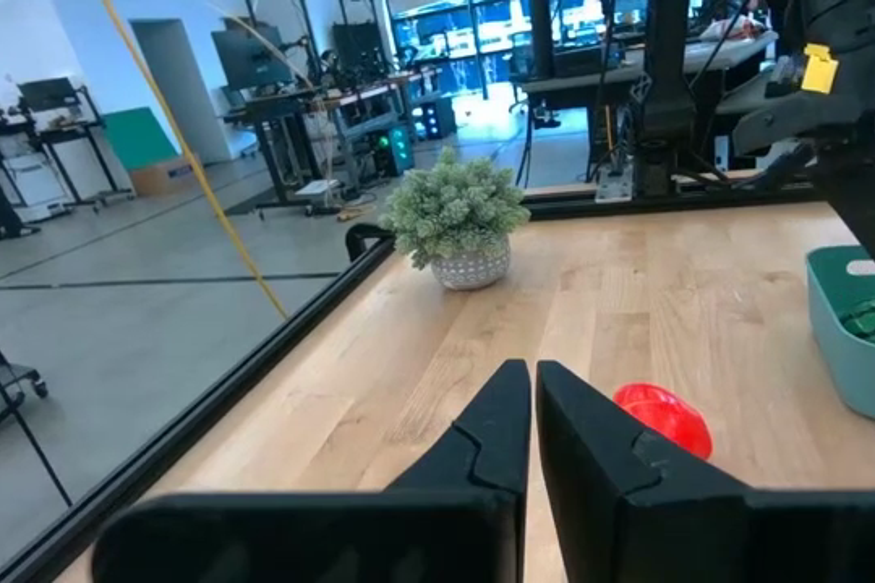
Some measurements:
For an observer opposite the camera and looking at it, does the red toy fruit at pixel <642, 399> appear to the right of the fuzzy pale-green potted plant at pixel <456, 212>?
no

If the image is cropped to the columns between its right edge and the fuzzy pale-green potted plant at pixel <456, 212>'s center, is the red toy fruit at pixel <642, 399>'s center inside the crop?
yes

A rangefinder aimed at the red toy fruit at pixel <642, 399> accidentally measured the fuzzy pale-green potted plant at pixel <456, 212> instead. Is the resulting reading for the red toy fruit at pixel <642, 399> too low or too high?
too high

If the camera's near clipping plane were pushed steadily outward, which of the red toy fruit at pixel <642, 399> or the fuzzy pale-green potted plant at pixel <456, 212> would get clipped first?
the red toy fruit

